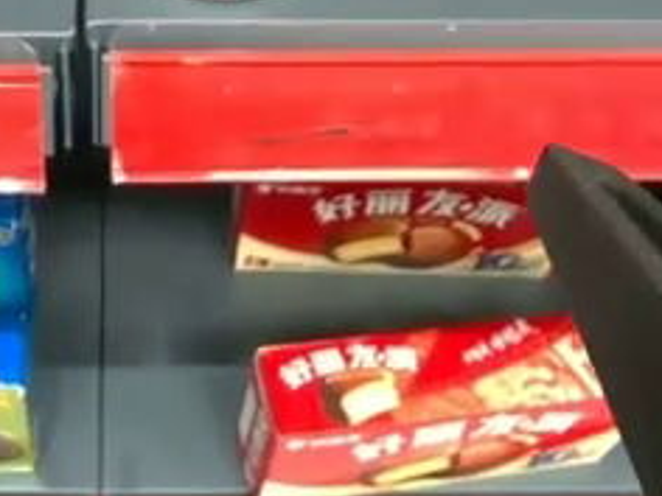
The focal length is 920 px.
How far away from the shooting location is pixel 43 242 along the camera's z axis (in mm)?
658

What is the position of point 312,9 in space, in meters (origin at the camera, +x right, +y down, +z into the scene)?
(-0.007, -0.076, 0.295)

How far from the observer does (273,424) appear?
51.7 cm

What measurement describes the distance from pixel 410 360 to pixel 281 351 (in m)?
0.07

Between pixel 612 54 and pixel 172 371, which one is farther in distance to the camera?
pixel 172 371

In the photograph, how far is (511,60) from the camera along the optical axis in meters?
0.29

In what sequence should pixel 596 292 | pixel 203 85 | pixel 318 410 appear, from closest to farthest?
pixel 596 292, pixel 203 85, pixel 318 410

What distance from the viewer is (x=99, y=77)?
0.911ft

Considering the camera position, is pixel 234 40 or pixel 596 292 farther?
pixel 234 40

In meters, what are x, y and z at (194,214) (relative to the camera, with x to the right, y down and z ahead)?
(-0.105, -0.025, 0.694)

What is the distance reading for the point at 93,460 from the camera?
0.58 metres

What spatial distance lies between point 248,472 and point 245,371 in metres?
0.07

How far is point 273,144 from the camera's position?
0.918ft

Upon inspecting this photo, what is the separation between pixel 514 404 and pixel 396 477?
0.09 metres

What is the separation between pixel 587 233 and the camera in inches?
4.69

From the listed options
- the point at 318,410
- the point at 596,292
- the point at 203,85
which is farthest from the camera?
the point at 318,410

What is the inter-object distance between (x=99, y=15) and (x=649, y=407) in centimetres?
22.6

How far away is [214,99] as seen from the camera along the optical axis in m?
0.28

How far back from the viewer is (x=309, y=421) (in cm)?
52.2

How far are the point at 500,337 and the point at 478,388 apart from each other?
1.42 inches

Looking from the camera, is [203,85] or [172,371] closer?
[203,85]

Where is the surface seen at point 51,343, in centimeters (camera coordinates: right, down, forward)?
(-19.4, 6.8, 61.8)

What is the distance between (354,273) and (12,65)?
439 millimetres
